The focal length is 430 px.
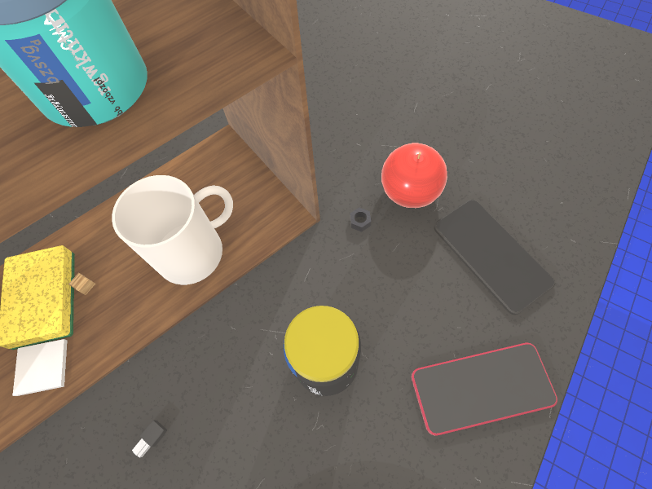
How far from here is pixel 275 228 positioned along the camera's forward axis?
560mm

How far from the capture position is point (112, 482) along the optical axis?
448mm

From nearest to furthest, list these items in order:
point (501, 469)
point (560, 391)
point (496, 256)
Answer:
point (501, 469), point (560, 391), point (496, 256)

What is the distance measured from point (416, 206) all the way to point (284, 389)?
27.2 cm

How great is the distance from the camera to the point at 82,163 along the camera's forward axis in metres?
0.290

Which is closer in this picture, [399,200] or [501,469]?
[501,469]

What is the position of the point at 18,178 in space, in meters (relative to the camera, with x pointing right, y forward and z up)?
(-0.206, 0.286, 0.044)

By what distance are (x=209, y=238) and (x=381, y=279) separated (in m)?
0.213

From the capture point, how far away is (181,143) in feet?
2.071

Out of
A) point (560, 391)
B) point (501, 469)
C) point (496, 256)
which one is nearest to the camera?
point (501, 469)

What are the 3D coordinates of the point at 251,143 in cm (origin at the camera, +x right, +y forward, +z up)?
(-10.4, 59.7, 14.1)

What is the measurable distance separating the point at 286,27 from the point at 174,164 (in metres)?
0.358

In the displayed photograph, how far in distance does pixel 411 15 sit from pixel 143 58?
549 mm

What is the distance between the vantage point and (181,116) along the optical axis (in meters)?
0.303

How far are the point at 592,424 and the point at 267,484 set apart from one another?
0.994 meters

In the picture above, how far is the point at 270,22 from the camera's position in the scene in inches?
12.73

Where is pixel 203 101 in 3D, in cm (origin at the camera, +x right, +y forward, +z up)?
(-8.9, 30.9, 10.3)

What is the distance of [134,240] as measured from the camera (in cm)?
48.2

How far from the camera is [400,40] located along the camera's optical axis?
2.307ft

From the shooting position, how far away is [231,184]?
0.591 meters

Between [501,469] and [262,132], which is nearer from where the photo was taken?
[501,469]

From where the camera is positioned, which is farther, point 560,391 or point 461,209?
point 461,209

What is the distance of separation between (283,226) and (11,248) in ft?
1.198
